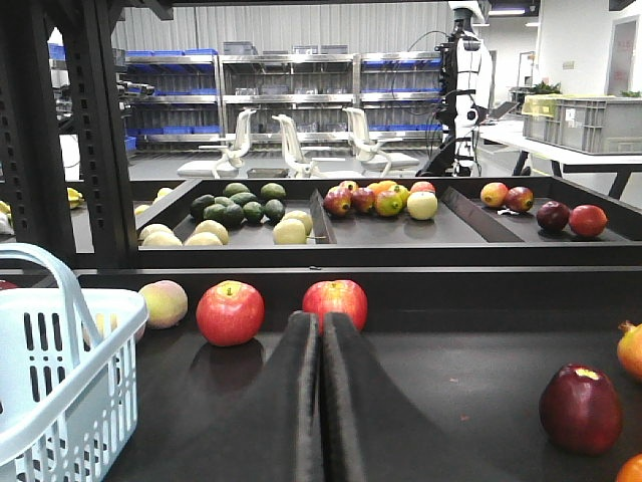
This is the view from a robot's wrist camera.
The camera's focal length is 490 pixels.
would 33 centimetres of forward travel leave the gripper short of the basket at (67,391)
no

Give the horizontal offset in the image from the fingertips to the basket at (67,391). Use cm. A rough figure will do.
19 centimetres to the left

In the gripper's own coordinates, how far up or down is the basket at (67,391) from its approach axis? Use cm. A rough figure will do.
18 centimetres down

